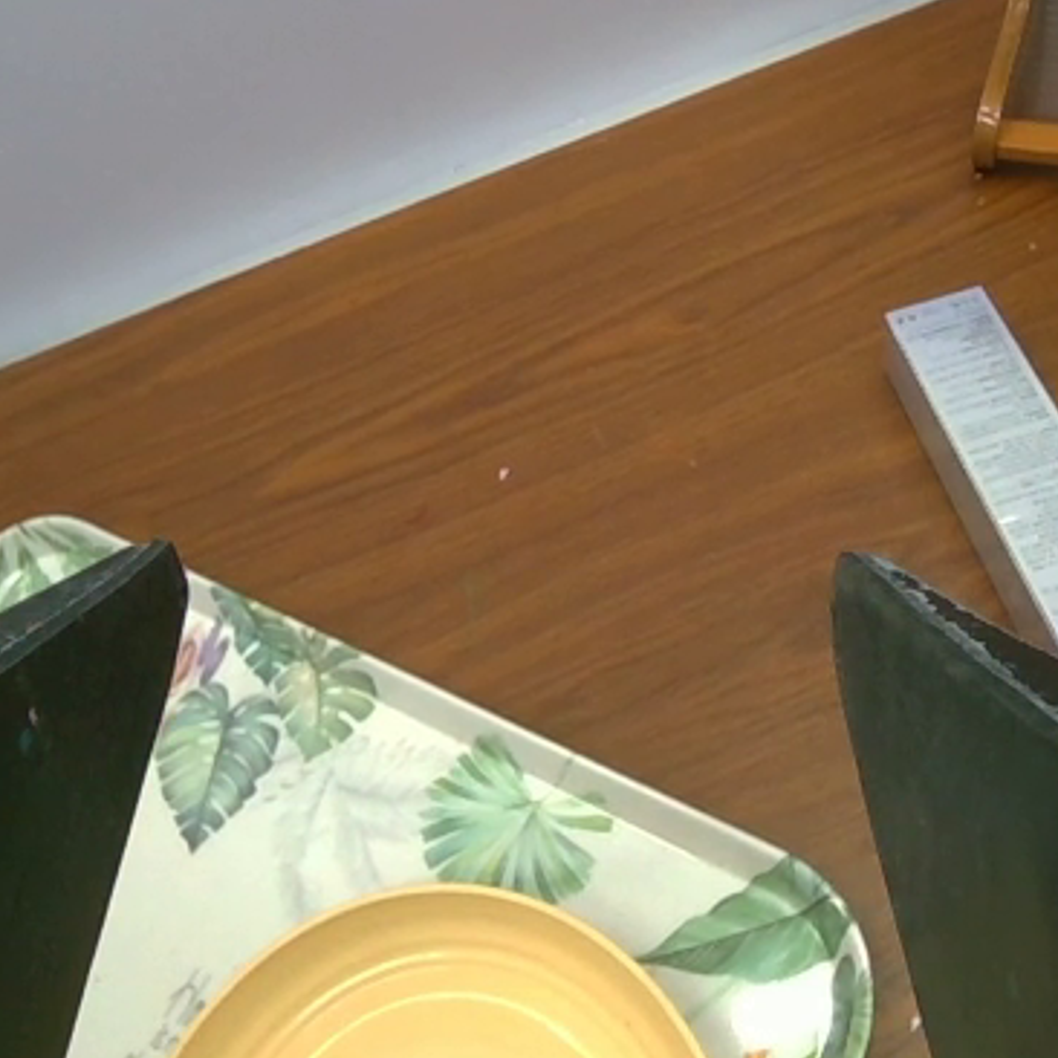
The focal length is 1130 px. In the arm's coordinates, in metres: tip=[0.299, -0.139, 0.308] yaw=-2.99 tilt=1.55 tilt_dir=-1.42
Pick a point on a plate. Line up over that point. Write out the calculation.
Plate: pixel (426, 978)
Spot straight below the gripper: (738, 1027)
Error right in the picture ≈ -0.102 m
Error up in the picture ≈ 0.018 m
Picture right, in the arm's axes = (cos(yaw), sin(yaw)) = (cos(-2.99), sin(-2.99)) = (-0.989, -0.151)
Picture up, in the arm's axes = (-sin(yaw), cos(yaw)) = (0.151, -0.989)
Move = error right * picture right + error up * picture up = -0.102 * (-0.989, -0.151) + 0.018 * (0.151, -0.989) = (0.104, -0.002) m
Target = tip + move = (0.299, -0.139) + (0.104, -0.002) = (0.403, -0.141) m
Length of the move = sqrt(0.104^2 + (-0.002)^2) = 0.104 m
Already lined up (within 0.02 m)? 0.104 >= 0.02, so no
